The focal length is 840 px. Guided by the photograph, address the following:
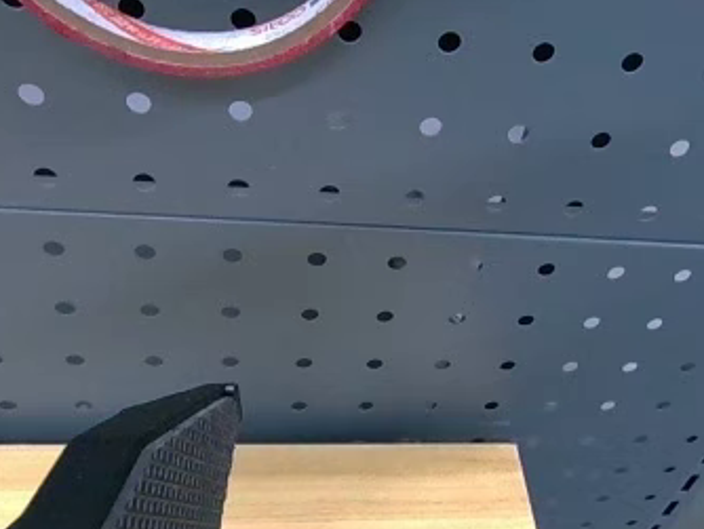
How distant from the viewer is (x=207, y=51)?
0.599 feet

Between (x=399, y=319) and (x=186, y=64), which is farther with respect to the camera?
(x=399, y=319)

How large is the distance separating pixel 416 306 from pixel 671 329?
0.097 m

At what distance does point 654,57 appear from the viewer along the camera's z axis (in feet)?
0.653

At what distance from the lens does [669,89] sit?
20.7cm

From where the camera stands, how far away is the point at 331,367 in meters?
0.287

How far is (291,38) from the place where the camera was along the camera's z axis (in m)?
0.182

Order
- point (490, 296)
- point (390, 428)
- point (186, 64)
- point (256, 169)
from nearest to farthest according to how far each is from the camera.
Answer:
point (186, 64)
point (256, 169)
point (490, 296)
point (390, 428)

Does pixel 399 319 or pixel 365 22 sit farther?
pixel 399 319

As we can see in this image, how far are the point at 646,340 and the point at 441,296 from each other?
8.5cm

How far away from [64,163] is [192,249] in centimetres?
4.2

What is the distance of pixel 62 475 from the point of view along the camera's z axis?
7.5 cm

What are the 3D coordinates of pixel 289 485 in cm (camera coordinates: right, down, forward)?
(-2.1, 7.5, 28.0)

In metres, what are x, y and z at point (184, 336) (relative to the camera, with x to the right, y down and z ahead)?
(-0.053, 0.023, 0.270)

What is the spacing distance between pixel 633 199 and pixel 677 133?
0.024 metres

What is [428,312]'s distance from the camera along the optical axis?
268mm

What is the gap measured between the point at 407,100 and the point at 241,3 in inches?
1.77

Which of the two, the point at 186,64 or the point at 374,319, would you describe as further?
the point at 374,319

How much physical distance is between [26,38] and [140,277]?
79 millimetres

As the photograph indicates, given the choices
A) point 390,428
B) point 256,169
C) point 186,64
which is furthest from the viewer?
point 390,428

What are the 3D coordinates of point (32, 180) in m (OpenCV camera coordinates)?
(-0.080, -0.021, 0.220)

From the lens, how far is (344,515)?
10.79 inches

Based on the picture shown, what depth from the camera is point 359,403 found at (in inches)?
12.02
